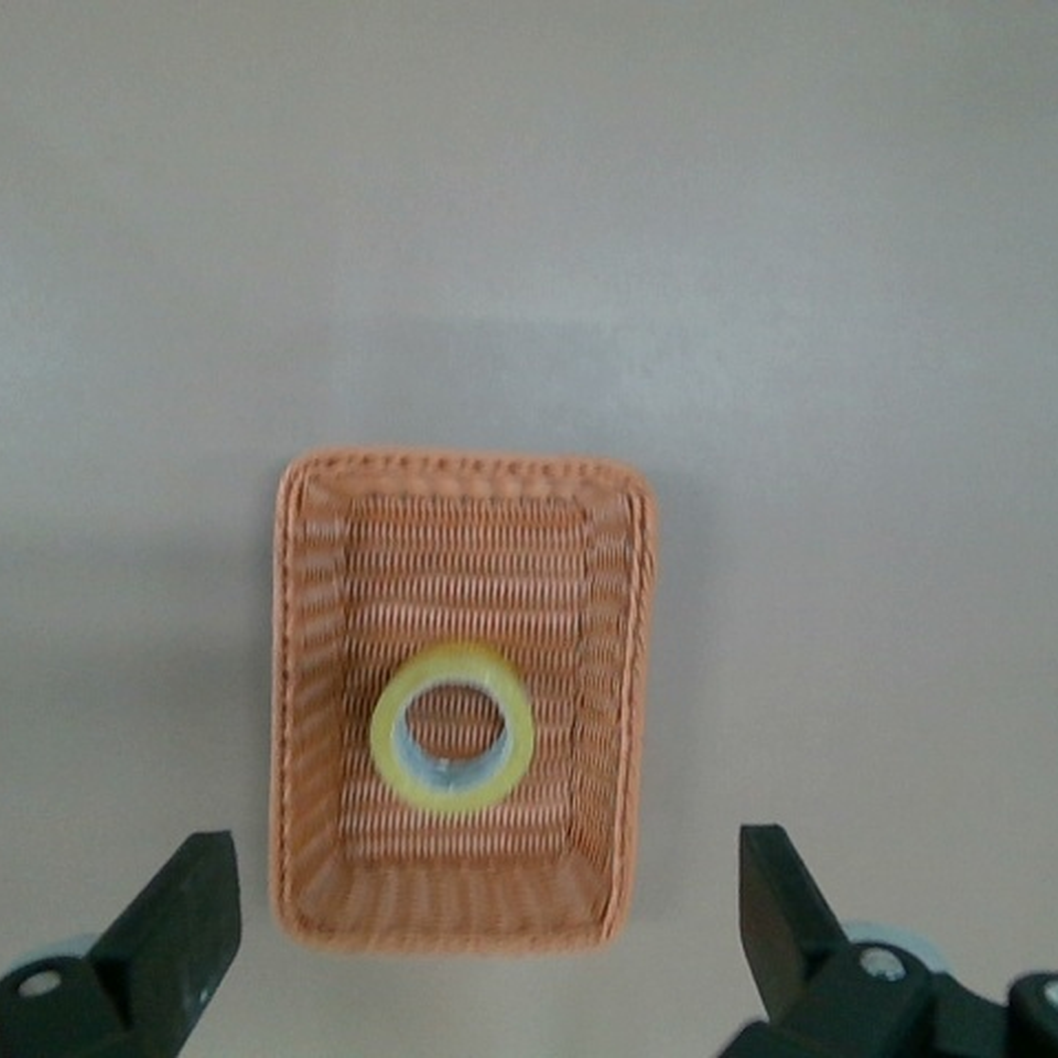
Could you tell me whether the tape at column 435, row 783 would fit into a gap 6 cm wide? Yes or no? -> no
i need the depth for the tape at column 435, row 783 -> 59.7 cm
